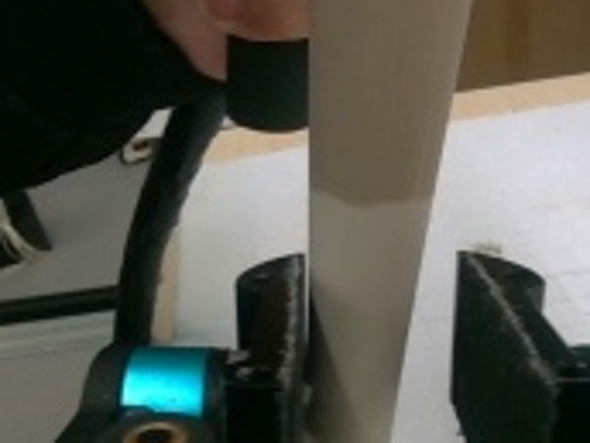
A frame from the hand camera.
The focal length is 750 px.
- camera to the spatula near <375, 190> distance pls
Give it in cm.
- 8.3 centimeters
- Depth reading at point <564, 266>, in cm?
- 38.1 centimeters
- So how far away from us is point <49, 279> in this picture, in cm?
- 194.3 centimeters
- Say which is more distant from the camera: point <392, 25> or point <293, 70>.
- point <293, 70>
- What's the distance to point <355, 345> from the camera position, in cm?
- 9.3 centimeters
